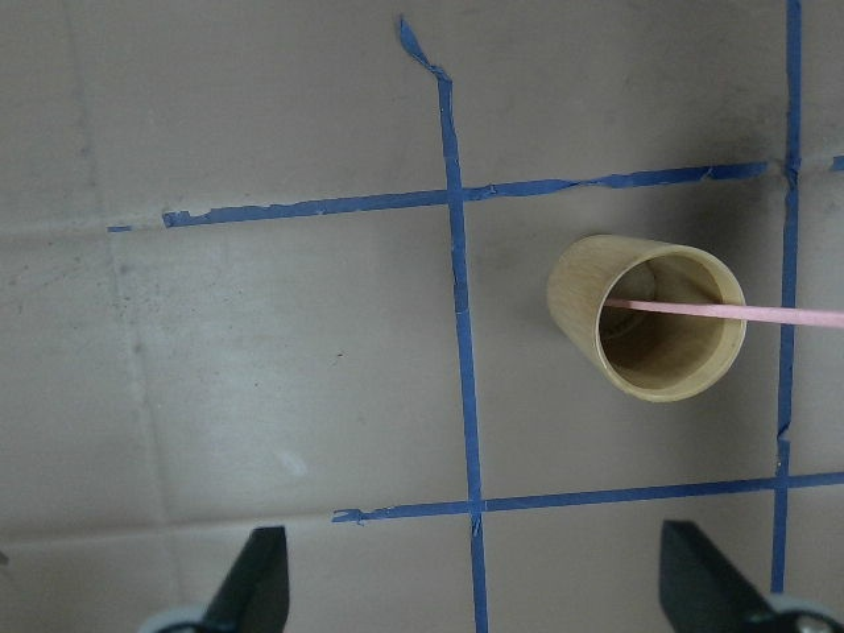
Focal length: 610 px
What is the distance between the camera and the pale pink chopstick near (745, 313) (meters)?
0.309 meters.
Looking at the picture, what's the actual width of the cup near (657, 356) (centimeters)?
8.2 centimeters.
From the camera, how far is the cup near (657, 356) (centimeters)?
37.9 centimeters.
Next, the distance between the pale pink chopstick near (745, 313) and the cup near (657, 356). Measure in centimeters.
7.7 centimeters.
